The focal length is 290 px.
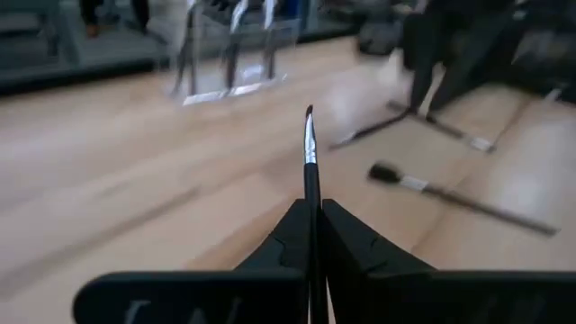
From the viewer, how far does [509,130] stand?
0.392 m

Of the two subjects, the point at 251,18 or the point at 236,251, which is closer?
the point at 236,251

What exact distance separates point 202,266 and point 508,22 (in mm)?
261

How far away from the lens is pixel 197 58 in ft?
1.138

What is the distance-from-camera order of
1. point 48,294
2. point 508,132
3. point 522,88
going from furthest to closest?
1. point 522,88
2. point 508,132
3. point 48,294

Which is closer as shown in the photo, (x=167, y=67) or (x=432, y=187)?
(x=432, y=187)

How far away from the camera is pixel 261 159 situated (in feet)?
0.896

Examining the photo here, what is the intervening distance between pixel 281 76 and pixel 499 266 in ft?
1.171

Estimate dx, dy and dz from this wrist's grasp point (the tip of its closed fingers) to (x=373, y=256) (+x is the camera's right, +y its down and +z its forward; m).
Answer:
(0.008, 0.001, -0.045)

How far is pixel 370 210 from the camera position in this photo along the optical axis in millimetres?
238

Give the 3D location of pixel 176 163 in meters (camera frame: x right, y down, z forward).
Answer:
(-0.099, -0.001, 0.255)

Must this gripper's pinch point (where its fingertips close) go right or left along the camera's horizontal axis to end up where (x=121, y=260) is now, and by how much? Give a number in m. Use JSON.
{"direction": "left", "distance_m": 0.113}

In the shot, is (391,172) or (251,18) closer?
(391,172)

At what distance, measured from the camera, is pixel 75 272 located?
0.167 metres

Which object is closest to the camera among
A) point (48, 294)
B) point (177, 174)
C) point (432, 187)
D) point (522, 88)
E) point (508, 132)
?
point (48, 294)

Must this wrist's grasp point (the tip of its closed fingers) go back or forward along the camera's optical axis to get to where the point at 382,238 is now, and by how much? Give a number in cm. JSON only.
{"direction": "back", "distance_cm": 3.5}

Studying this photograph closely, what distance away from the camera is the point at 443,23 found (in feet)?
0.753

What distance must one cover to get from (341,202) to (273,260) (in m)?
0.185

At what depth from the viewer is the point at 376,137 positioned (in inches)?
13.13

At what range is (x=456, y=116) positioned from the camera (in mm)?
408

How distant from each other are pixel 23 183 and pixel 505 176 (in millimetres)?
433

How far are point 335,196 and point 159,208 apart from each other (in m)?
0.137

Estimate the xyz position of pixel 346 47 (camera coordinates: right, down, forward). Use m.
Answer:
(0.121, -0.252, 0.624)

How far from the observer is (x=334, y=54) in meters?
0.571

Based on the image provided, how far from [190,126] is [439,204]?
0.252m

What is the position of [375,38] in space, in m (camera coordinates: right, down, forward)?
(0.078, -0.115, 0.265)

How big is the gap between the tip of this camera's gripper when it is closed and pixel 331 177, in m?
0.158
